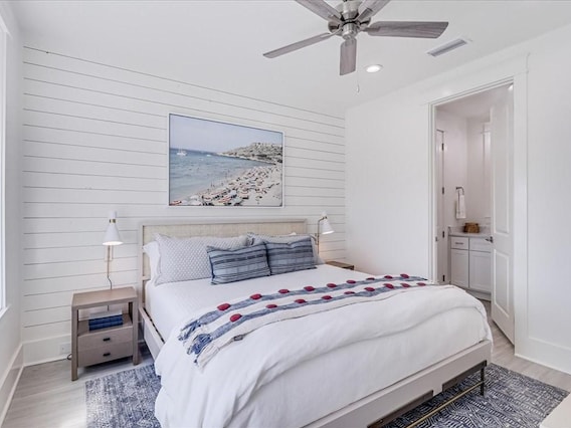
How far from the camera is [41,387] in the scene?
2.21m

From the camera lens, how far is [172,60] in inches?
113

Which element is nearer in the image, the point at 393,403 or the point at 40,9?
the point at 393,403

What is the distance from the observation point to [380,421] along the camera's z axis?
1617 millimetres

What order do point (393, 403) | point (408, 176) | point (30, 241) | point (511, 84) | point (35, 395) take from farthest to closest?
point (408, 176)
point (511, 84)
point (30, 241)
point (35, 395)
point (393, 403)

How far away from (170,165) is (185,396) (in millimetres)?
2306

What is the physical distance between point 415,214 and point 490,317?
1538 millimetres

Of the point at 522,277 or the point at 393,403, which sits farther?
the point at 522,277

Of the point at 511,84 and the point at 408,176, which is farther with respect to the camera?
the point at 408,176

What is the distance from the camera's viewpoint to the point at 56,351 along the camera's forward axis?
8.53 ft

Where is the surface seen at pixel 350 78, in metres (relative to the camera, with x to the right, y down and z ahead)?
(0.71, -1.48, 3.45)

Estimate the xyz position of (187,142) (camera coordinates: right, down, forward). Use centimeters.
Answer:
(-104, -76, 324)

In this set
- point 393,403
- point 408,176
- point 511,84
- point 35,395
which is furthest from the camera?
point 408,176

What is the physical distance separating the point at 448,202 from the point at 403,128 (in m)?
1.76

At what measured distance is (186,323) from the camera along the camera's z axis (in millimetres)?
1705

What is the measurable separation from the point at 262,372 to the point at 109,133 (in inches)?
103

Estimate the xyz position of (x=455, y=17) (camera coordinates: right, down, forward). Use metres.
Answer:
(1.27, -1.47, 2.39)

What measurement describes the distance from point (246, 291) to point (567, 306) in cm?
254

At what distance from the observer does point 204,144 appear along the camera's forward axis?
3343 millimetres

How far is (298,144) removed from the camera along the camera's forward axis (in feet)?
13.4

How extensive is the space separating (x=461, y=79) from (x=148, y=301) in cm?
372

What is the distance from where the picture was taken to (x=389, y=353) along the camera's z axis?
5.56 feet

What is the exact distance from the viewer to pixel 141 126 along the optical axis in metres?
2.99
